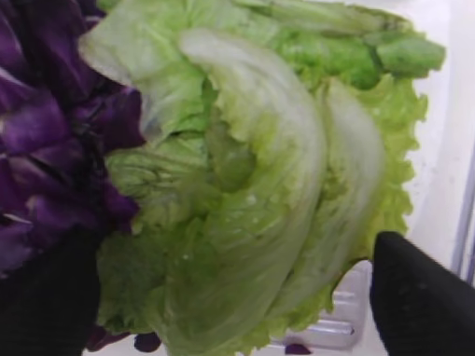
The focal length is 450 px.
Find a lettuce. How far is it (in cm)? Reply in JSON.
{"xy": [243, 201], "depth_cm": 12.5}
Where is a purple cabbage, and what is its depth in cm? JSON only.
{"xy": [10, 117], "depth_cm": 13.0}
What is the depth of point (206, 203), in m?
0.128
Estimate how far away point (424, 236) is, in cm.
15.8
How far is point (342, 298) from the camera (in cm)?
16.1
